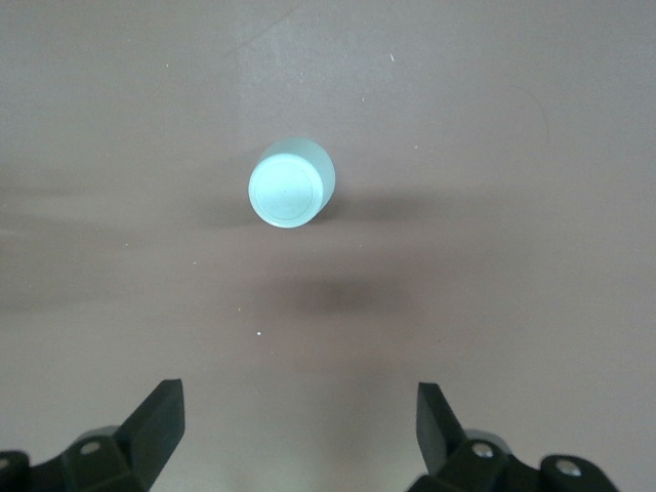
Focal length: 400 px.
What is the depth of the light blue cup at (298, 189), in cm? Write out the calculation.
Physical size ≈ 5.9 cm
Edge pixels: (263, 154), (319, 210)
Size in the image = √((319 - 263)² + (210 - 154)²) = 79 px
Depth = focal length · physical size / size in the image = 400 · 5.9 / 79 = 29.9 cm
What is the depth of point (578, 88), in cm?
34.9
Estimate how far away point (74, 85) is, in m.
0.35
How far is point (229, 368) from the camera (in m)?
0.44
